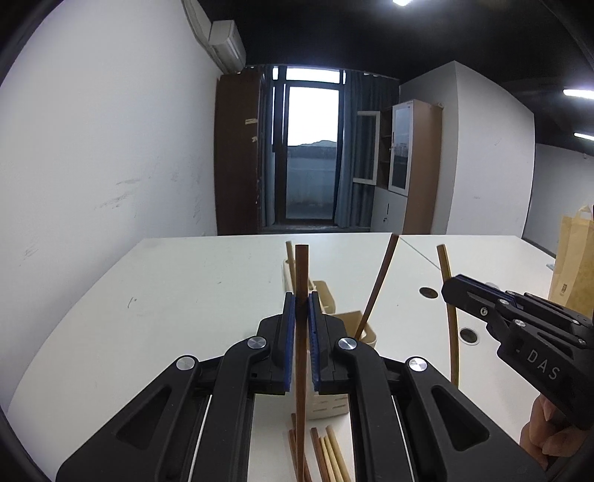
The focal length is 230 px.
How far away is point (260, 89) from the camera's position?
5.990ft

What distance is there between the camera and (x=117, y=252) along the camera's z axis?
28.26 inches

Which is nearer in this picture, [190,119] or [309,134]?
[190,119]

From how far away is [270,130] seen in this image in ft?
9.391

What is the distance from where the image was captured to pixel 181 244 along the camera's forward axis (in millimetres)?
813

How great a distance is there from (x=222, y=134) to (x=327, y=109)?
1.708 m

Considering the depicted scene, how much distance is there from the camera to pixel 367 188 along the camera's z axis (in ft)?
10.010

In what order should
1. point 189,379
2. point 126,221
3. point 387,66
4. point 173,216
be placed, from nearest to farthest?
1. point 189,379
2. point 126,221
3. point 173,216
4. point 387,66

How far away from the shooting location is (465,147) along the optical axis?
5.567ft

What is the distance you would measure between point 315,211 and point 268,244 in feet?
8.919

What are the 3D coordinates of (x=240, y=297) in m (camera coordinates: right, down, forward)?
(-0.143, 0.122, 0.520)

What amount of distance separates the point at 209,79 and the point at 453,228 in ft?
9.251

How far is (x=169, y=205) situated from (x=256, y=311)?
1077 mm

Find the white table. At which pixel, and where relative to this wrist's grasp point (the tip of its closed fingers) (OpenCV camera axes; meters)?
[167, 297], offset (-0.331, 0.094, 0.360)

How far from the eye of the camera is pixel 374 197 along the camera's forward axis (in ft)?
9.681

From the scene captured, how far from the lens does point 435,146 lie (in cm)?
195.1

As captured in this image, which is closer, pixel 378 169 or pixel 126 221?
pixel 126 221

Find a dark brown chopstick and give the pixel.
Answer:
(302, 274)

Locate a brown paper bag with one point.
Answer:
(574, 260)

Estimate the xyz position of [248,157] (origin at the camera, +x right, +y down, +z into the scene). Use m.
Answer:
(-0.502, -0.864, 2.068)

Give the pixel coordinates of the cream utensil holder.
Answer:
(354, 322)
